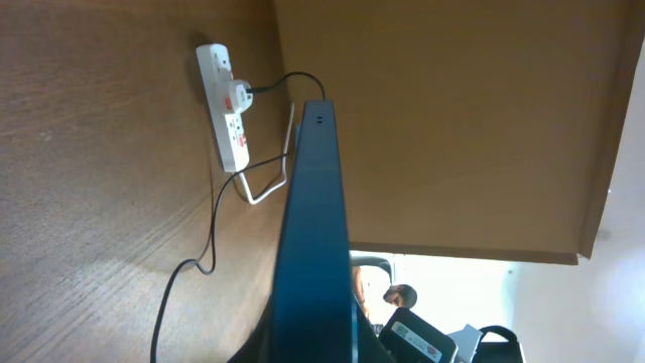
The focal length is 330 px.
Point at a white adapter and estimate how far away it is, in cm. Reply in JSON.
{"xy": [229, 99], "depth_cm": 49.9}
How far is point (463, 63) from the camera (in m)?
0.771
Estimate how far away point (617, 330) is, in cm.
296.0
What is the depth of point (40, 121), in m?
0.277
